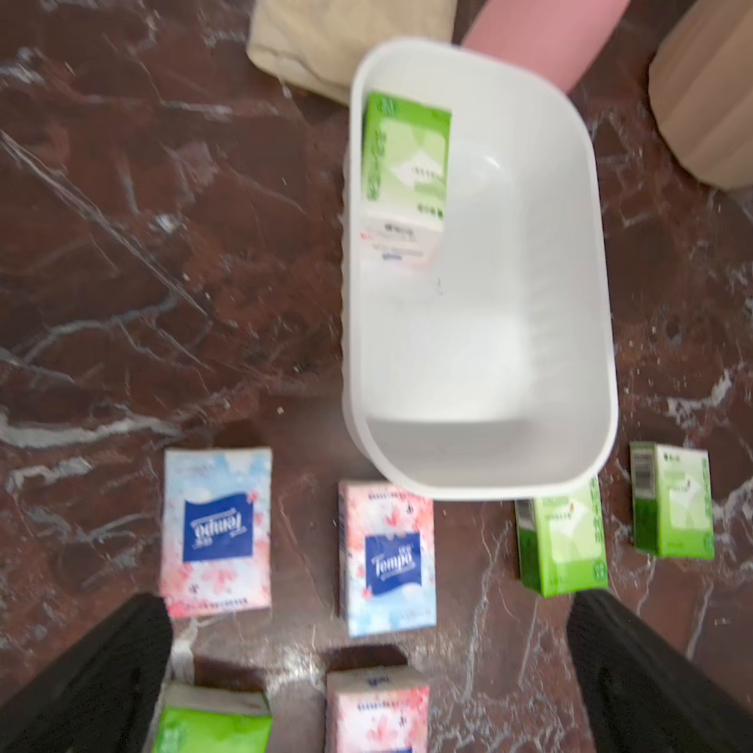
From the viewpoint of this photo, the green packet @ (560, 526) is 26.7 centimeters away.
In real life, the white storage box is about 24.6 centimeters long.
